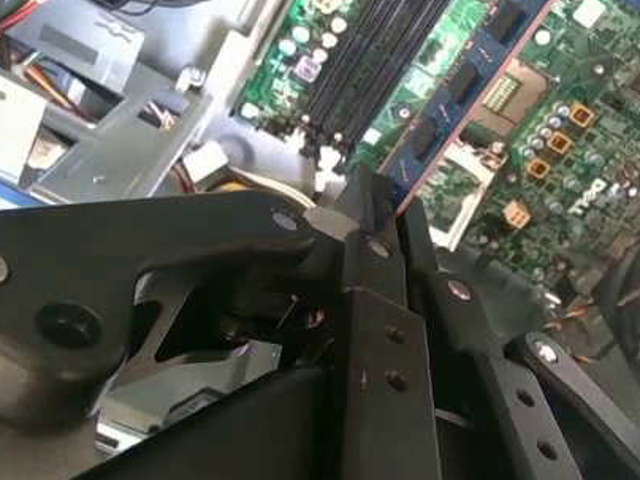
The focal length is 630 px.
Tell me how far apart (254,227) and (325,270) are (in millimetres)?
15

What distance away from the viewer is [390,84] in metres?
0.329

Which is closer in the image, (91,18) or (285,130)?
(91,18)

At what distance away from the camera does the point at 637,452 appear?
9.2 centimetres

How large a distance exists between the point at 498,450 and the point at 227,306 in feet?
0.160

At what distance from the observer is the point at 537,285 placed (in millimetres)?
394

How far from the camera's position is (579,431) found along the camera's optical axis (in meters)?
0.098

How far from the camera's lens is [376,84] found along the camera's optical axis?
0.330 metres

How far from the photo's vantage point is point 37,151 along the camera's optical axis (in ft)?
0.798

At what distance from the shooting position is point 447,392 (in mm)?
97

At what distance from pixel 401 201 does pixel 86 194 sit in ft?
0.435

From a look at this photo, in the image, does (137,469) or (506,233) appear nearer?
(137,469)

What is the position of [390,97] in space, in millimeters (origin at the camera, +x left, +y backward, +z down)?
(-39, -338, -78)

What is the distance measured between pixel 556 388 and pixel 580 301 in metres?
0.284

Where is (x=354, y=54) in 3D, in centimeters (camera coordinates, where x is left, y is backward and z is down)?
(-1.8, -32.1, -9.6)

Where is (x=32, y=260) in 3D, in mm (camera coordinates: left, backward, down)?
(34, -76, 2)

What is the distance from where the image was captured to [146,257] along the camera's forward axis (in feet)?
0.279

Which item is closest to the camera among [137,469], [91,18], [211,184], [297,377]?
[137,469]

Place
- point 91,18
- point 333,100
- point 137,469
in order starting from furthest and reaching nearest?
point 333,100 → point 91,18 → point 137,469

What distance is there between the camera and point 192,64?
1.144 feet

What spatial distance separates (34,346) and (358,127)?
11.40 inches

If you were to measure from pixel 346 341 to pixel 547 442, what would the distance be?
3.0cm

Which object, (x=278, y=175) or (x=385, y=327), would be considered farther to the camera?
(x=278, y=175)
